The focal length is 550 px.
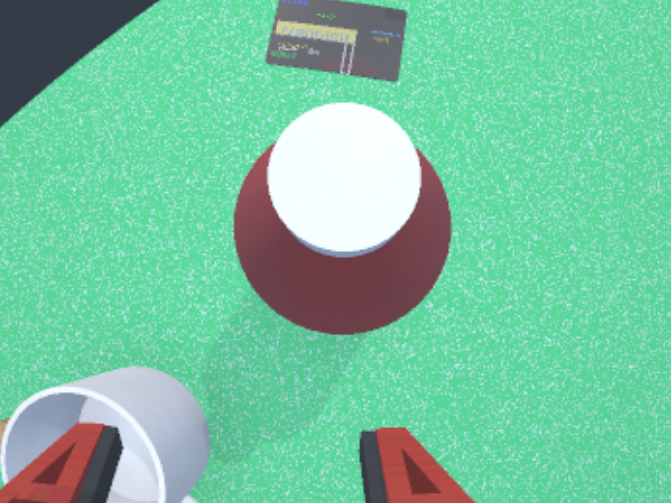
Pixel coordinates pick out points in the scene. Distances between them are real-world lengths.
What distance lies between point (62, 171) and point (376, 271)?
0.28 m

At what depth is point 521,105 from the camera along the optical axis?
0.34 metres

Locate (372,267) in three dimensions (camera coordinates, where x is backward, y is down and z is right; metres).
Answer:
(-0.138, 0.004, 0.009)

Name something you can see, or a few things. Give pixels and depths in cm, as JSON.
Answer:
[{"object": "bottle", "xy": [343, 207], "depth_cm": 10.6}, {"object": "mug", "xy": [136, 480], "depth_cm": 31.3}, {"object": "card", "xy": [337, 37], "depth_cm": 34.2}]

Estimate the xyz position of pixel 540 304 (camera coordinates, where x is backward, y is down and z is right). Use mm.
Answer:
(-326, 32, 127)

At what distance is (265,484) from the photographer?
0.32 meters

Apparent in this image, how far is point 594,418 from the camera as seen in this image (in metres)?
0.32

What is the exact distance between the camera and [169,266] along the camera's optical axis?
1.081 feet

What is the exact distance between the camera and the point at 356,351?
12.75 inches

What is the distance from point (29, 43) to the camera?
25.38 inches

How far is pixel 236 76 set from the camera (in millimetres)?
340

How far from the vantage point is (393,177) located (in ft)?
0.35
